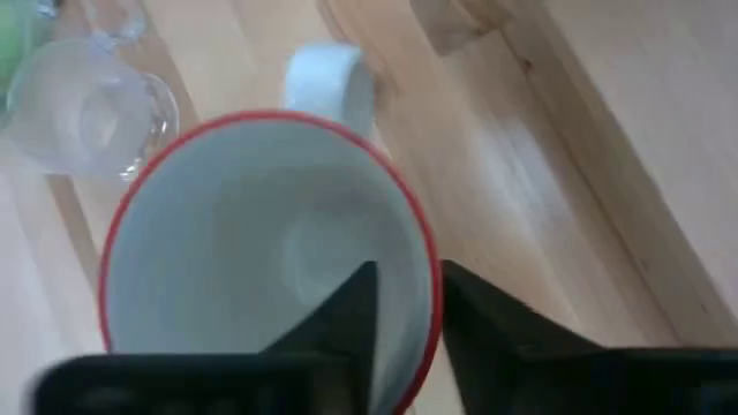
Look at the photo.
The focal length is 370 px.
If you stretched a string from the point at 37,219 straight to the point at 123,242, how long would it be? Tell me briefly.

181 millimeters or so.

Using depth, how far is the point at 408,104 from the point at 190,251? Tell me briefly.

About 122 millimeters.

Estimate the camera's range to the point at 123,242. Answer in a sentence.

The camera is 104 millimeters from the point at 123,242.

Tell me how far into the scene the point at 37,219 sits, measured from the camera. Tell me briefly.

Somewhere near 226 millimeters.

